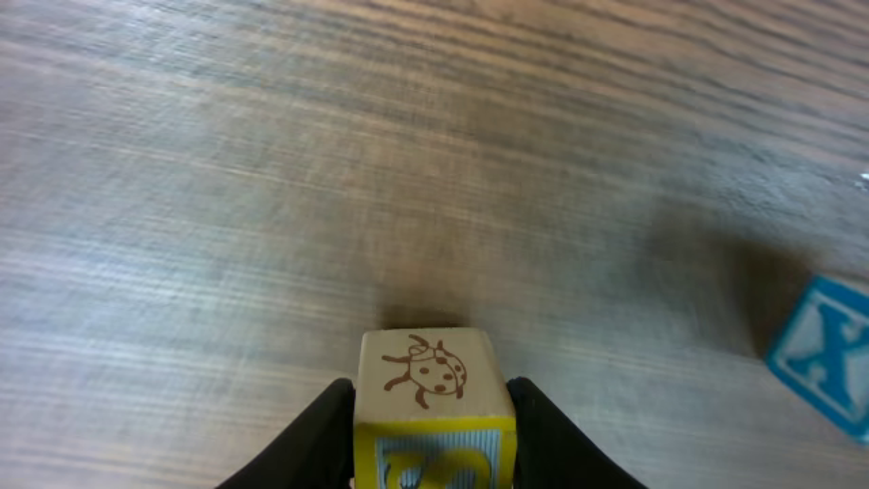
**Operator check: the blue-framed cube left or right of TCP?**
Right, no doubt.

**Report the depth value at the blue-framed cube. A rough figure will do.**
I'd estimate 0.11 m.

